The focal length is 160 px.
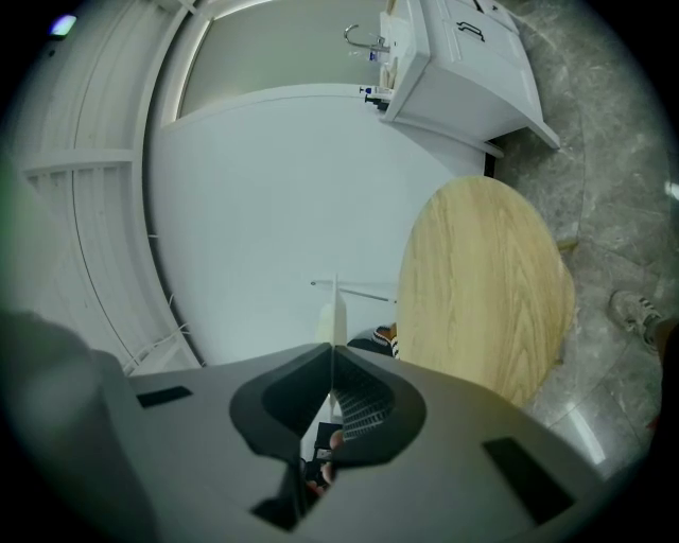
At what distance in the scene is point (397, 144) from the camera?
28.04 inches

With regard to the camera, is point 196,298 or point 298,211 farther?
point 196,298

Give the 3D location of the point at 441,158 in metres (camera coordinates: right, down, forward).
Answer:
(0.594, -0.631, 0.713)

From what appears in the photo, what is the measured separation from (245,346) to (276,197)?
1423 millimetres

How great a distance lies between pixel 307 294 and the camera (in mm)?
1100

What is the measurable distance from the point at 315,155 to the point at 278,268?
731 millimetres

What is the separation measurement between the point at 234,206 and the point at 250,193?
145mm

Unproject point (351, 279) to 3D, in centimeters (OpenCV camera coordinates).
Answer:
(9.0, 6.9, 103.4)

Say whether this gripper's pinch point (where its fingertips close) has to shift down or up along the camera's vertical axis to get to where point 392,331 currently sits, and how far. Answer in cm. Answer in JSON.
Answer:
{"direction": "down", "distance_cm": 41.3}

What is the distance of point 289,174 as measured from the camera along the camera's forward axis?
80.7 cm

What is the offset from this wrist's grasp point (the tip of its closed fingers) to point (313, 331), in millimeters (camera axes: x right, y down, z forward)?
(-189, 453, 1131)

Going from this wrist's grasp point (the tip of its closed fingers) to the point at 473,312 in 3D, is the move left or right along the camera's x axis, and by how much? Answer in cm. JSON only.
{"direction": "right", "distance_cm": 24.7}

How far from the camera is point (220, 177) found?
81.3 centimetres

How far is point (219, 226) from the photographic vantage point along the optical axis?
3.080 ft

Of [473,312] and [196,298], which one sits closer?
[473,312]

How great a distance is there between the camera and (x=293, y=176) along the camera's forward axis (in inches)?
31.92

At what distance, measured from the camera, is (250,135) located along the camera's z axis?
715 millimetres

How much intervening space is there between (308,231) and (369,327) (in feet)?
2.743

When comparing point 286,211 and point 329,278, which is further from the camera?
point 329,278

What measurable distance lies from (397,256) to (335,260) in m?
0.383

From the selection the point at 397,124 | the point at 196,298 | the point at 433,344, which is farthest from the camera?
the point at 196,298

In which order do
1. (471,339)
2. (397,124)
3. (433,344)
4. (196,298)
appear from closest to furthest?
(471,339) < (433,344) < (397,124) < (196,298)

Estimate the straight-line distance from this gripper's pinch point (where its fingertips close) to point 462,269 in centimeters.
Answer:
31.1

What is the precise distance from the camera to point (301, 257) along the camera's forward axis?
994 mm

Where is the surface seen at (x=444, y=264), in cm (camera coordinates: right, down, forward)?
(25.5, -1.0, 34.4)

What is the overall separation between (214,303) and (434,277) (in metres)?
1.606

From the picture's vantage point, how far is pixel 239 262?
3.395 feet
